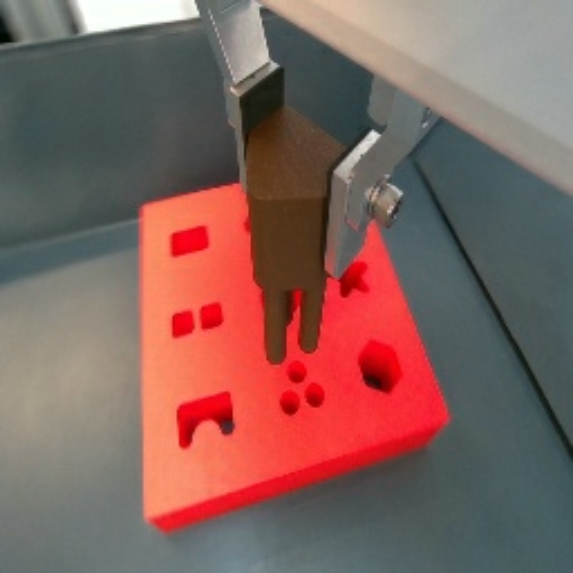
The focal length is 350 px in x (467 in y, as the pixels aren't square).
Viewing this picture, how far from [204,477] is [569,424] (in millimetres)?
310

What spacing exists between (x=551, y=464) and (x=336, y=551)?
0.196m

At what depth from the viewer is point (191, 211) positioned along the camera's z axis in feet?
1.165

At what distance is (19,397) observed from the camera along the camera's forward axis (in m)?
0.319

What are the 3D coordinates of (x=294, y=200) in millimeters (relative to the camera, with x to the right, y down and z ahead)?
(5, -22, 119)

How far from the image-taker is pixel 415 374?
0.919 feet

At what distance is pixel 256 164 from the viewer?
0.126m

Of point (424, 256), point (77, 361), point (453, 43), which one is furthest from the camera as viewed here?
point (424, 256)

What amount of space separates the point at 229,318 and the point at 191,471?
0.096 m

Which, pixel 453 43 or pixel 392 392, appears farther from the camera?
pixel 392 392

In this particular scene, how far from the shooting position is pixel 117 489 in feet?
0.943

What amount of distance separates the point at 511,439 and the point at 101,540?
35.0 cm

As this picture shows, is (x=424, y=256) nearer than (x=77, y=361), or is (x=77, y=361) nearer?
(x=77, y=361)

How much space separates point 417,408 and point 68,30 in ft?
1.594

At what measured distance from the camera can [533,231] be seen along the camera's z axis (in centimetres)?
34.6

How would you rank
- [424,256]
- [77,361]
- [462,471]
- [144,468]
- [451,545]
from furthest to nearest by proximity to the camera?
[424,256] → [77,361] → [462,471] → [451,545] → [144,468]

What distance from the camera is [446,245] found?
1.329 ft

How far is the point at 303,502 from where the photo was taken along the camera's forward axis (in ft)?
0.935

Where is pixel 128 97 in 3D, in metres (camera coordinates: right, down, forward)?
(-0.154, -0.144, 0.352)

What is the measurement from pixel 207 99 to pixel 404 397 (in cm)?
29.4

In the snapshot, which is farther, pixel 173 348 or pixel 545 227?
pixel 545 227

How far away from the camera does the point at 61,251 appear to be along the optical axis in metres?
0.394

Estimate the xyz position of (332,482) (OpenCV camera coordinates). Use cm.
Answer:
(4.4, 12.3, 29.2)
